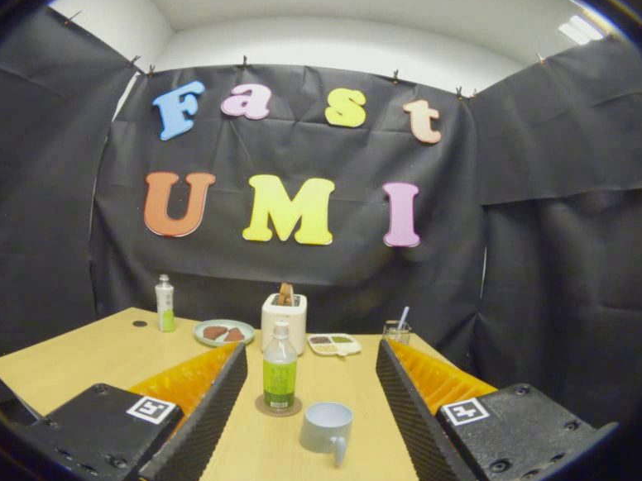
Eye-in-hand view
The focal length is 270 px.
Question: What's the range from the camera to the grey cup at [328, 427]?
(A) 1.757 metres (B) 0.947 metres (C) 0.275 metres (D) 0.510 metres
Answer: C

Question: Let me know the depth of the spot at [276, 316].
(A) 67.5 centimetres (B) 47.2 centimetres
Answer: A

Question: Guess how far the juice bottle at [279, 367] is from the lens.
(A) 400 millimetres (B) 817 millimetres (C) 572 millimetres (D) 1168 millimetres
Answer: A

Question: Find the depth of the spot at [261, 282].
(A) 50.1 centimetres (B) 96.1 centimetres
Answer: B

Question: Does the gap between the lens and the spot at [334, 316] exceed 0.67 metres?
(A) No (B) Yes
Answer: B

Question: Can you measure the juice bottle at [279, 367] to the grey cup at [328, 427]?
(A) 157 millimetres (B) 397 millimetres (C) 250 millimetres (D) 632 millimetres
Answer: A

